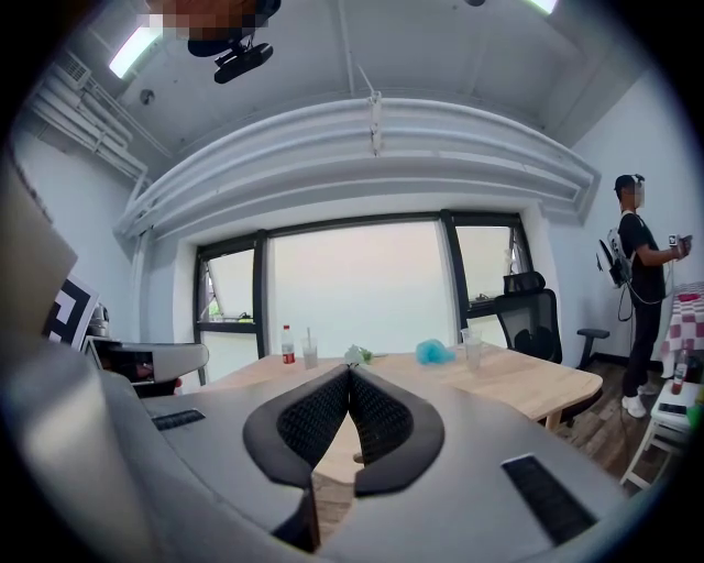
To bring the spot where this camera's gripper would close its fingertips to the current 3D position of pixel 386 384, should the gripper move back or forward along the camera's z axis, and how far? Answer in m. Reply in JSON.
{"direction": "back", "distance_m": 0.026}

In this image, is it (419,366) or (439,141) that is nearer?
(419,366)

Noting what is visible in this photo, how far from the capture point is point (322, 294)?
4.354ft

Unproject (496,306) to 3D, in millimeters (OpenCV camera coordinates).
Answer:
(1009, 189, 932)

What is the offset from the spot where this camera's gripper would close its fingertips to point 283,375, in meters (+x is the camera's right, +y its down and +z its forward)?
(-0.299, 0.375, 0.536)

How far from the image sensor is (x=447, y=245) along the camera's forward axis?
126.0cm

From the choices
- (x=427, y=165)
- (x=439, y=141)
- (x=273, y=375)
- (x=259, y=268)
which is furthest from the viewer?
(x=259, y=268)

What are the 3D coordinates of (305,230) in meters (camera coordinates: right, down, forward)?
(-0.412, -0.430, 1.388)

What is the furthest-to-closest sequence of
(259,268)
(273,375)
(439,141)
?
(259,268) → (439,141) → (273,375)

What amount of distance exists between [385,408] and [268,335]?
146.6 centimetres

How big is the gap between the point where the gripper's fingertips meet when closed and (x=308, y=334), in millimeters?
737

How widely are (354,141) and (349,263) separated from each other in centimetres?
87.4

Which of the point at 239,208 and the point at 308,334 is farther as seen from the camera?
the point at 239,208

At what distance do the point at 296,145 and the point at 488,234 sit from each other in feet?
6.107

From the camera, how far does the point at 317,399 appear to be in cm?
7.5

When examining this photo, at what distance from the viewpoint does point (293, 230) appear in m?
1.381

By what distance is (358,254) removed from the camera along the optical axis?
4.468 ft

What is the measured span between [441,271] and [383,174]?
90.3cm

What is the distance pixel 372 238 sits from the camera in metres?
1.378

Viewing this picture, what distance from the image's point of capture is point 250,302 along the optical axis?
1.450 meters

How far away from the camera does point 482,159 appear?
0.889 meters

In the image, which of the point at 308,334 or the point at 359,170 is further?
the point at 359,170

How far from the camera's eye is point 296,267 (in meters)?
1.378

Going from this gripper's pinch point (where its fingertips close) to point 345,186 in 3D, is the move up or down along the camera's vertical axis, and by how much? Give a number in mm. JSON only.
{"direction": "up", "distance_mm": 720}

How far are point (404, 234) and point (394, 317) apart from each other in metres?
0.703

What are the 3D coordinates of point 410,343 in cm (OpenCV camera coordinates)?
(46.5, 51.1, 122.1)

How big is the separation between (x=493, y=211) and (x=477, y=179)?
1.485 ft
